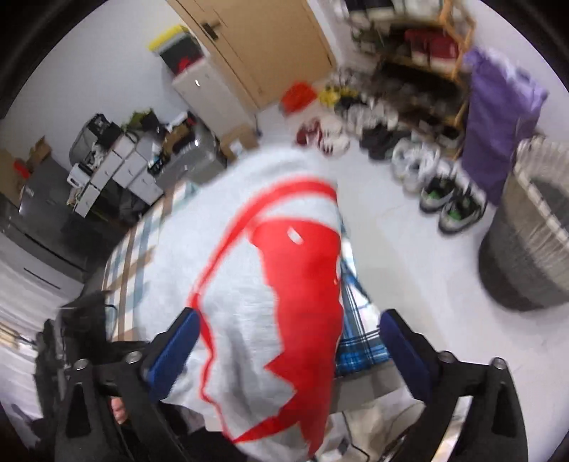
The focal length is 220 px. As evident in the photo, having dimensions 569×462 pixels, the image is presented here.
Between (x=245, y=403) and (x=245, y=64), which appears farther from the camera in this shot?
(x=245, y=64)

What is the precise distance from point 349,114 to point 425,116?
43.3 cm

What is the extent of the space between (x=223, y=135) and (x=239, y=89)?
61.2 cm

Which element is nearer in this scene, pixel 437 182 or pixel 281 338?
pixel 281 338

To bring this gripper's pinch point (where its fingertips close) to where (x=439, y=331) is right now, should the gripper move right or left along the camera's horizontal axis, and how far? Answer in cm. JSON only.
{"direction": "right", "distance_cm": 47.5}

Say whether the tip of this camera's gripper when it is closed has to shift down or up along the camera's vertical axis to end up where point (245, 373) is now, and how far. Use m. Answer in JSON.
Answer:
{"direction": "down", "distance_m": 0.062}

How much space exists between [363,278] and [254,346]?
66.1cm

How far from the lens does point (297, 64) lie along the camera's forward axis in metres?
1.52

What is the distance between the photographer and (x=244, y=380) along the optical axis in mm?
147

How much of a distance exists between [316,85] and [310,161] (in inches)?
78.21

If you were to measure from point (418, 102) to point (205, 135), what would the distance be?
4.528ft

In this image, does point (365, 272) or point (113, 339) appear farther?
point (365, 272)

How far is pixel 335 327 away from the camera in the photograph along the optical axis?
0.16 meters

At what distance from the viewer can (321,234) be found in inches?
6.90

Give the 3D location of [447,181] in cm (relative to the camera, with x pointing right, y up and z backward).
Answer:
(58.7, 24.7, -65.4)

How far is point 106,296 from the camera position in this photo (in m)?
0.61

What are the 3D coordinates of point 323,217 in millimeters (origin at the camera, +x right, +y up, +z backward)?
(26, 25, -184)

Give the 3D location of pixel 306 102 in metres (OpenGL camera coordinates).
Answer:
(0.117, 1.165, -1.488)

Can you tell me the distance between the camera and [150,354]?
6.9cm

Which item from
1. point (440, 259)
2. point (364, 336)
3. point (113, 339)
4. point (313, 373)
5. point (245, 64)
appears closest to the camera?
point (313, 373)

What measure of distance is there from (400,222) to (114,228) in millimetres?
2557

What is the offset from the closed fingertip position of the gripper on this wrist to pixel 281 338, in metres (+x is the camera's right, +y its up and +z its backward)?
(-0.009, -0.029, -0.021)

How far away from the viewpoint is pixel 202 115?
127.4 cm

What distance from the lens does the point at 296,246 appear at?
0.17 metres

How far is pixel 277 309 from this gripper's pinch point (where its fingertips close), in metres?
0.03

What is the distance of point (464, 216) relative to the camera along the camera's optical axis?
60.6cm

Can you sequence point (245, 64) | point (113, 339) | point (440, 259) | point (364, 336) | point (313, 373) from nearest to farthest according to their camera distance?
point (313, 373) → point (364, 336) → point (113, 339) → point (440, 259) → point (245, 64)
